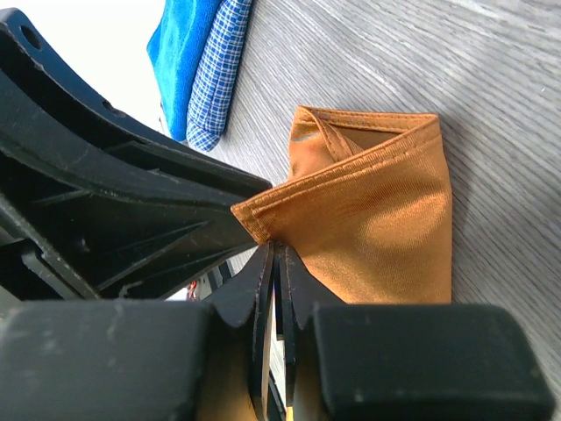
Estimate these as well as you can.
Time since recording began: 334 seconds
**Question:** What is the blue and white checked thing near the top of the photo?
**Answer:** It is a folded piece of checkered cloth.

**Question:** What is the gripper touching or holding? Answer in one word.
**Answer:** Cloth

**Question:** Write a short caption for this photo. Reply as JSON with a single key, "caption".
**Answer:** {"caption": "A black gripper at a folded piece of fabric on a grey wood-grain surface"}

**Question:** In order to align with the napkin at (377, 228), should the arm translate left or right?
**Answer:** right

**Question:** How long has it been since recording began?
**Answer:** 334 seconds

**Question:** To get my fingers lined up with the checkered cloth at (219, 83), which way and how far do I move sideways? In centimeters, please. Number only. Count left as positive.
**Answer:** 4.9

